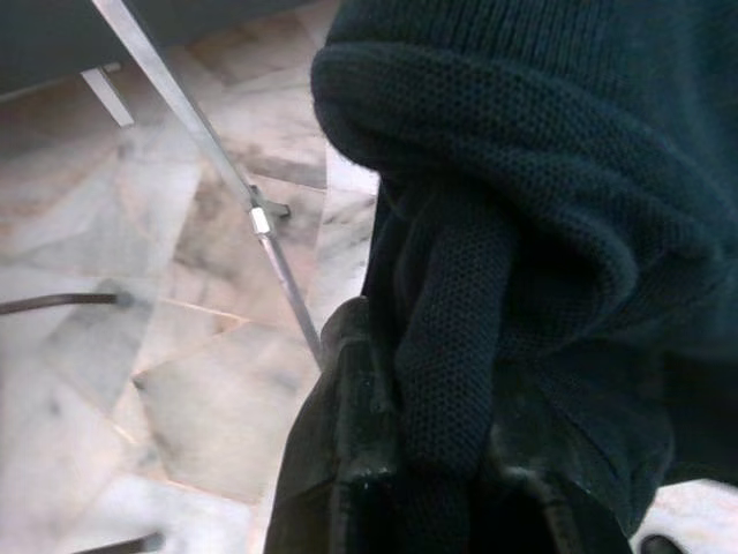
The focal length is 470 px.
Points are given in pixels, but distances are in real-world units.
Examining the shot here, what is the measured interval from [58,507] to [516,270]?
1016 mm

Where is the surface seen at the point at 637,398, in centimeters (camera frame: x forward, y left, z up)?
(11.3, -6.3, -2.9)

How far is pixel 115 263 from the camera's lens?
101.3 cm

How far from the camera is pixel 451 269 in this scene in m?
0.060

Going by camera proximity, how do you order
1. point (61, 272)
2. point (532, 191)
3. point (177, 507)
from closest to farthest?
1. point (532, 191)
2. point (177, 507)
3. point (61, 272)

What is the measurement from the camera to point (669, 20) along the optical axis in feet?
0.228

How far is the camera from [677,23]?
7.1 cm

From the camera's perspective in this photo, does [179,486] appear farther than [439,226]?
Yes

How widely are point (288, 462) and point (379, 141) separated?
4.4cm

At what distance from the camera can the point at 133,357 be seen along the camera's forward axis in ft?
2.994

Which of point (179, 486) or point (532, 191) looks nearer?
point (532, 191)

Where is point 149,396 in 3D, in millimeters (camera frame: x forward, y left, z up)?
(877, 428, -220)

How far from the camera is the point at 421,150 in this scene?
6.0 centimetres

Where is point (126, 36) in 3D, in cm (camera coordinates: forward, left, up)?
(37.4, 20.2, 19.7)

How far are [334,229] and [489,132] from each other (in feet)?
3.193

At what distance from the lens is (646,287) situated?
6.8cm

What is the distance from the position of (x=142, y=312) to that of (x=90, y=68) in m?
0.522

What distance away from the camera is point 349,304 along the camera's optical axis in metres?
0.087

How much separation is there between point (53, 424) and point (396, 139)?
105.0cm

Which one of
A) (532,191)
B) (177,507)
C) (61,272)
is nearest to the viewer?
(532,191)

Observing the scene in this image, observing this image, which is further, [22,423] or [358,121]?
[22,423]

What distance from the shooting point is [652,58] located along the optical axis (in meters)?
0.062

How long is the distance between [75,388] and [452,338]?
104.2cm
